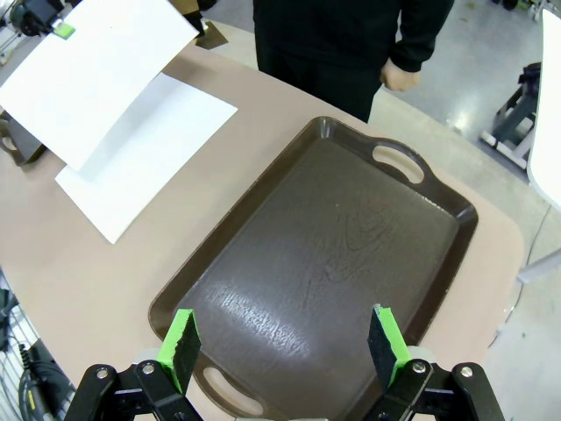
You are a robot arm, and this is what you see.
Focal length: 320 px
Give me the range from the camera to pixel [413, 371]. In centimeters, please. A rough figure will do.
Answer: 9cm.
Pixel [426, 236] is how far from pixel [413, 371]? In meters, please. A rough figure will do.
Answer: 0.35m.
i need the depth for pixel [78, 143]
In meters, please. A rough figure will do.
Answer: 0.39m.
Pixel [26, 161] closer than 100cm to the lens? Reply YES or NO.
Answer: YES.
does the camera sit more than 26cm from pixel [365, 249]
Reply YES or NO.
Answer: YES.
